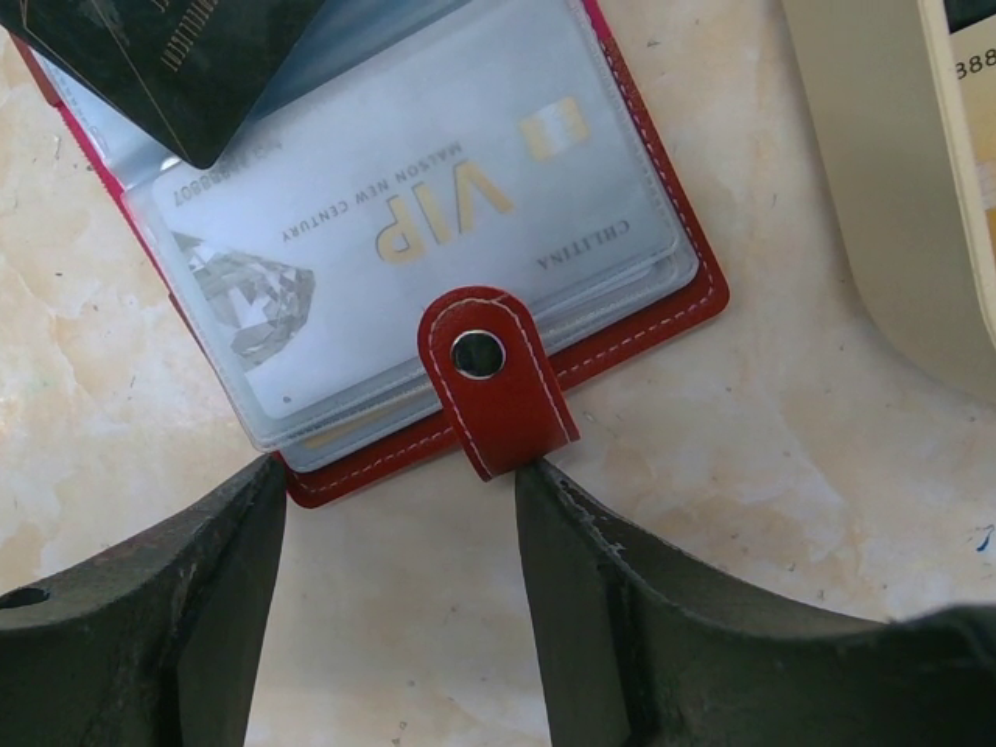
left or right: which way does the tan dish near column 872, row 45 go to reach the red card holder near column 433, row 436? Left
To get to the tan dish near column 872, row 45, must the dark card near column 181, row 58 move right or left in the picture? Right
The tan dish near column 872, row 45 is the target. Does the red card holder near column 433, row 436 need to go farther from the camera or closer to it to reach it? Answer with one word. Closer
As seen in the frame, should the dark card near column 181, row 58 be carried up or down to reach the red card holder near column 433, row 436? Down
